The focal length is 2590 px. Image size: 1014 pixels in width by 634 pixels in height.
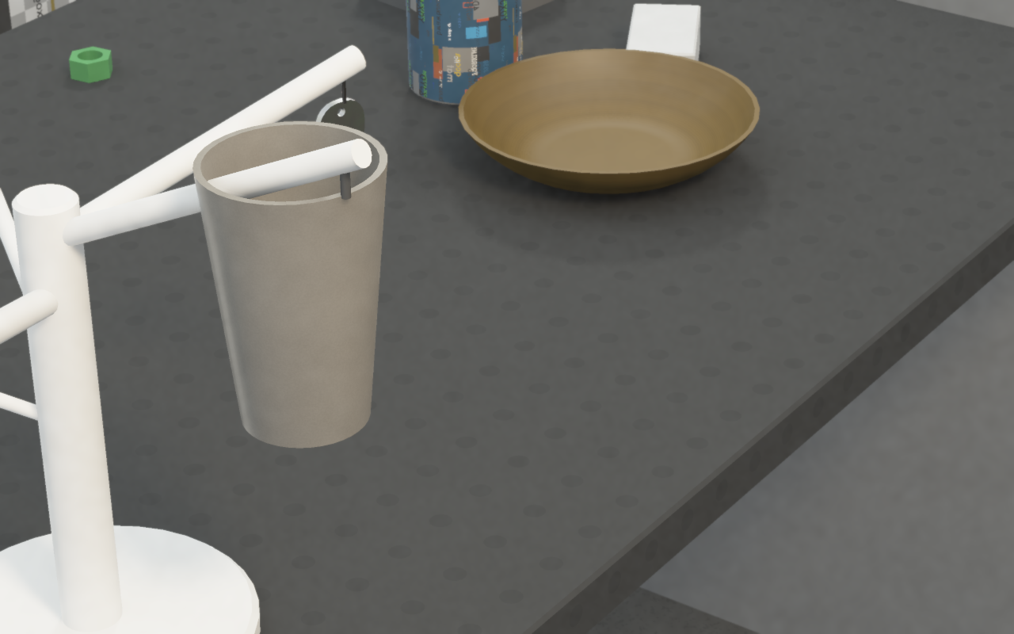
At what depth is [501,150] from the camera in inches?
61.85

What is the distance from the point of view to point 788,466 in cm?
231.5

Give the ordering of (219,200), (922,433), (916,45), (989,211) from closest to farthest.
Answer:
(219,200) → (989,211) → (916,45) → (922,433)

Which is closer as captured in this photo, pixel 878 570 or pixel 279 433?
pixel 279 433

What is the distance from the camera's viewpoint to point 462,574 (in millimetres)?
1200

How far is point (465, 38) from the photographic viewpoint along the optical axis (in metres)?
1.630

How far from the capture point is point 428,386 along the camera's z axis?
1.351 meters

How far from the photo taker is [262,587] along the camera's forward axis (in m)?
1.193

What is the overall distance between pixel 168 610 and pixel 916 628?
4.161ft

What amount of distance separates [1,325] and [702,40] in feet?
2.727

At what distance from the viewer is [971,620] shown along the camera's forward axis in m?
2.262

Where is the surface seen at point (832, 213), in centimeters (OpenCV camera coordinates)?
(19.1, -6.1, 151.9)

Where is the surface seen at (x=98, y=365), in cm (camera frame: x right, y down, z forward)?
(-21.7, 2.6, 137.5)

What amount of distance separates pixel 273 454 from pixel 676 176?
33.7 cm

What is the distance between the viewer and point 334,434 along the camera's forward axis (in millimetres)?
1022

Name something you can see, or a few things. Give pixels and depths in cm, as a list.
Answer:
- bowl [608, 118]: 162.8 cm

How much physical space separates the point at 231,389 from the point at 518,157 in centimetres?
30.3

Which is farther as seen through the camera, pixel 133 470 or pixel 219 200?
pixel 133 470
